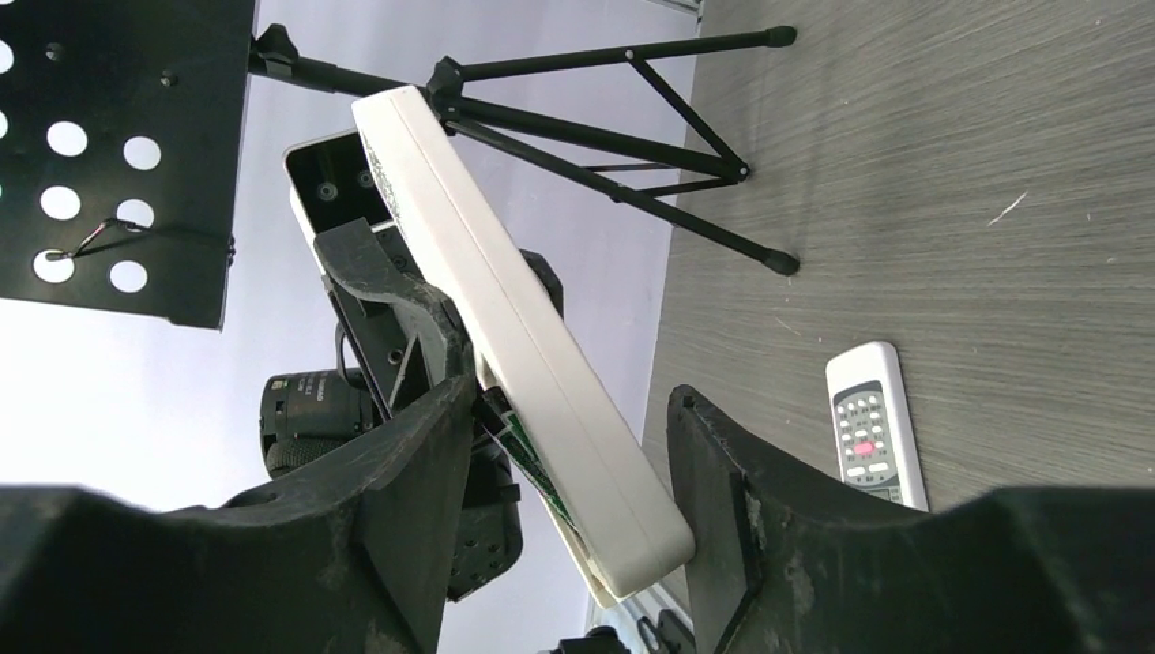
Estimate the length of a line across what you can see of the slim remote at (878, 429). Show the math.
Actual span ≈ 5.0 cm
Opposite edges: (835, 439), (911, 423)
Apparent span = √((911 − 835)² + (439 − 423)²) = 78 px
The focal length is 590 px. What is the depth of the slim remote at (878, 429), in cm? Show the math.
Distance from the camera = focal length × actual span ÷ apparent span = 590 × 5.0 ÷ 78 = 37.8 cm
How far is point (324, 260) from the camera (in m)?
0.221
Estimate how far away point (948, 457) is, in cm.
33.9
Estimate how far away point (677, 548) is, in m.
0.110
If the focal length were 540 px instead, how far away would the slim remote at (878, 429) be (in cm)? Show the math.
Distance from the camera = focal length × actual span ÷ apparent span = 540 × 5.0 ÷ 78 = 34.6 cm
